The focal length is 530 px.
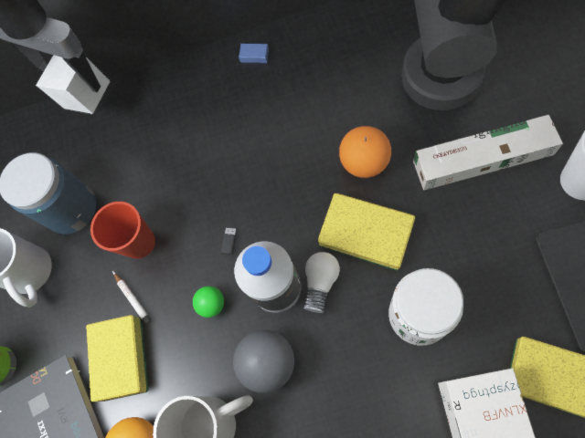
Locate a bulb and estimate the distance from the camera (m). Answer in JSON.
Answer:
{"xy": [320, 279], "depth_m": 0.659}

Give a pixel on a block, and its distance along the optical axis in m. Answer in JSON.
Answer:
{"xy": [71, 86], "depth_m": 0.695}

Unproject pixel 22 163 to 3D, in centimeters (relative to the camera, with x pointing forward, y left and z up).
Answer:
(67.4, 34.3, 7.0)

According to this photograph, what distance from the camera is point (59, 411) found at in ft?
2.17

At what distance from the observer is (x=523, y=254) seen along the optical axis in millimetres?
678

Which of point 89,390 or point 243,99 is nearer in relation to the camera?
point 89,390

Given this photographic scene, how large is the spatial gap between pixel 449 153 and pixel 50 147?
587 mm

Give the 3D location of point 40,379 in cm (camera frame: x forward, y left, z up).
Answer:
(67.7, 32.1, -20.4)

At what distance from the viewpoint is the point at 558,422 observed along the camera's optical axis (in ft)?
2.01

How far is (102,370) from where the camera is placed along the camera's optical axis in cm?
66.1

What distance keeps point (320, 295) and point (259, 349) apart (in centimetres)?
10.6

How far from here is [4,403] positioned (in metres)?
0.67

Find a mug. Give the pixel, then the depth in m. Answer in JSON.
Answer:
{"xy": [22, 267], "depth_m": 0.686}

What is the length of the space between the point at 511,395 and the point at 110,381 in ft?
1.53

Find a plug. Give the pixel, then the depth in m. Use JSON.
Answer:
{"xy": [228, 242], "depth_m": 0.720}

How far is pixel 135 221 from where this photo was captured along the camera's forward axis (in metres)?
0.73

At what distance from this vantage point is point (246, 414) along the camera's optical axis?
655 millimetres

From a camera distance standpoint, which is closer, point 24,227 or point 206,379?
point 206,379

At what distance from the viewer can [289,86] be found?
79.8 cm

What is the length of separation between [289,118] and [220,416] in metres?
0.42

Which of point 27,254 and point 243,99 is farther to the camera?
point 243,99
